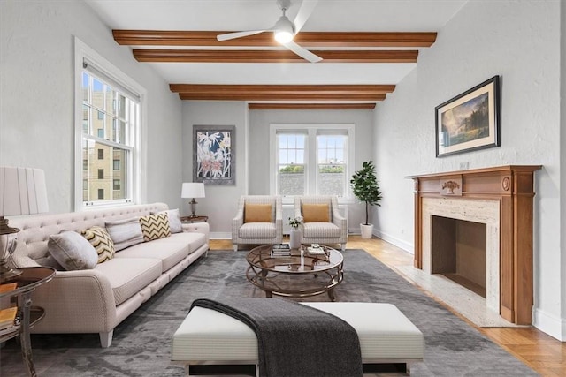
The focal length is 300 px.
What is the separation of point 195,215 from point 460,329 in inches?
182

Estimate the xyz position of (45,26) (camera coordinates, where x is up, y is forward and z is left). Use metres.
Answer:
(1.39, 2.55, 2.04)

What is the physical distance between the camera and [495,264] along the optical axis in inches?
102

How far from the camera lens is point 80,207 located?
3.03 metres

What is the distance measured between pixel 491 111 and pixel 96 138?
163 inches

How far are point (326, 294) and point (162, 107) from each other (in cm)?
420

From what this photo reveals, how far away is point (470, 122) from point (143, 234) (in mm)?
3834

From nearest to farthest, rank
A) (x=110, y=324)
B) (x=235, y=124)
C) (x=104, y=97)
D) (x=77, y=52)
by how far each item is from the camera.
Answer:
(x=110, y=324), (x=77, y=52), (x=104, y=97), (x=235, y=124)

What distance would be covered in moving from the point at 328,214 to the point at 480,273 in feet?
8.28

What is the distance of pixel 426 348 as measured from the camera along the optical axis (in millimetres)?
2006

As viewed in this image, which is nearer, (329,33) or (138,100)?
(329,33)

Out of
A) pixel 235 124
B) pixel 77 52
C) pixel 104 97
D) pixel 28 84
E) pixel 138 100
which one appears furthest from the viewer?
pixel 235 124

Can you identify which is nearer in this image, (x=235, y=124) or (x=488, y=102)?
(x=488, y=102)

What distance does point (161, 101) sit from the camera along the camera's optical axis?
5.18 metres

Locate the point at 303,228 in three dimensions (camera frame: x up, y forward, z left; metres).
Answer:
(-0.65, 4.88, -0.34)

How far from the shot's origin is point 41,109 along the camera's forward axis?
2506 millimetres

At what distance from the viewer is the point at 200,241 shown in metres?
4.09

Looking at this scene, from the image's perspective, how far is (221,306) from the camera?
5.40 feet

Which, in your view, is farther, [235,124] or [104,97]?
[235,124]

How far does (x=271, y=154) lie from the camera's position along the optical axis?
267 inches

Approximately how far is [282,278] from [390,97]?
4.20 m

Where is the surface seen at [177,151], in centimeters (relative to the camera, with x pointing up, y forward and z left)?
(74, 591, 210)

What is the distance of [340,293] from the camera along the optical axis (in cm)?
300
